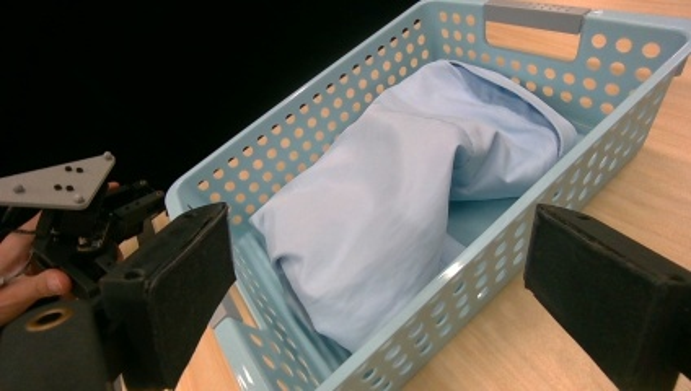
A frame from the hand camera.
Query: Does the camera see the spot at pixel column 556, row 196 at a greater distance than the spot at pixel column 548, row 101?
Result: no
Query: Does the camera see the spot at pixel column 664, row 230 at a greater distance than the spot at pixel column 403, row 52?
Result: no
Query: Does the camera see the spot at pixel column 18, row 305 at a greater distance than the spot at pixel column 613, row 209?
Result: yes
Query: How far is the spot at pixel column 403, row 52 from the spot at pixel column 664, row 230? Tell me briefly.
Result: 24.0 cm or so.
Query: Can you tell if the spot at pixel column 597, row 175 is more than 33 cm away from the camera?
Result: no
